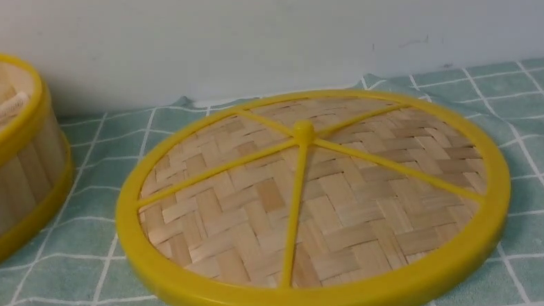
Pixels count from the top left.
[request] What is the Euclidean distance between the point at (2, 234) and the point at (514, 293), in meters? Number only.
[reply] 0.298
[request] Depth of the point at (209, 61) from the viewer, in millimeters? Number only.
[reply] 560
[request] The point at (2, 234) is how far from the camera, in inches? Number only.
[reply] 15.2
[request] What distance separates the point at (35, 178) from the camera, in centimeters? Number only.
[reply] 41.3
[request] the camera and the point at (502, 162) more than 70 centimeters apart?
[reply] nope
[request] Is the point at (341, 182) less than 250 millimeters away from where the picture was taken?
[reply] nope
